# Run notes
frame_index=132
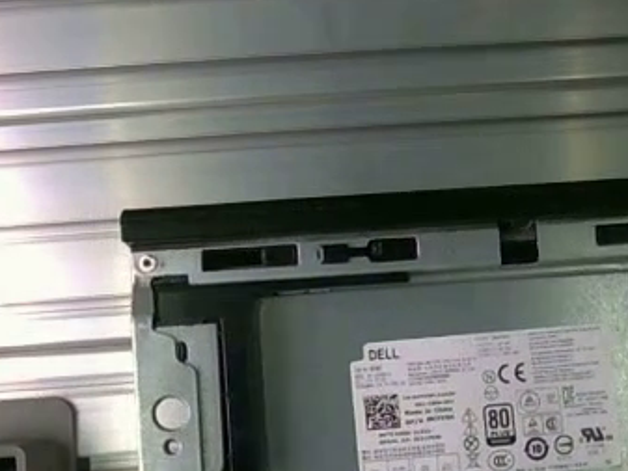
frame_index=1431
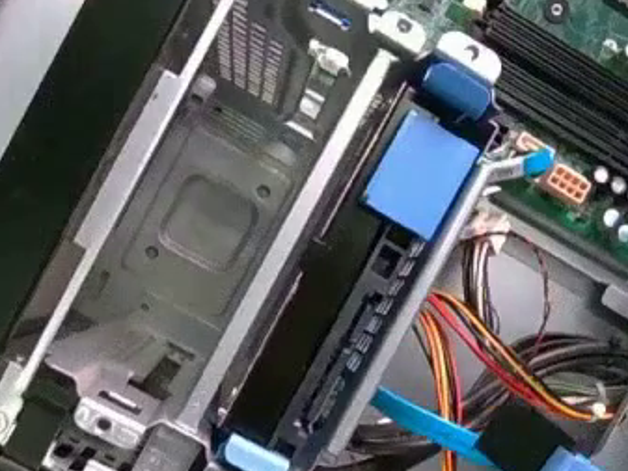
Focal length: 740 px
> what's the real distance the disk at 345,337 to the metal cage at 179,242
That's roughly 0.162 metres.
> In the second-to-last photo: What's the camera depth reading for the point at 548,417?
Estimated at 0.212 metres.
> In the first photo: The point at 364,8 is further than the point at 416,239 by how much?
About 0.193 metres.
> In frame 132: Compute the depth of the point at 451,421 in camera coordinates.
0.211 metres, roughly.
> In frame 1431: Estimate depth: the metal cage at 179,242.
0.336 metres.
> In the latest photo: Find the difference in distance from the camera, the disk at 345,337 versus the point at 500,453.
0.049 metres.
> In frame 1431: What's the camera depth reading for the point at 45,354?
It's 0.185 metres away.
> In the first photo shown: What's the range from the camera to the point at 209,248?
Somewhere near 0.207 metres.
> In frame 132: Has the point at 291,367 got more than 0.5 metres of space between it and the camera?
nope
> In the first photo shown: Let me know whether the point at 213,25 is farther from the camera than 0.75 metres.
nope
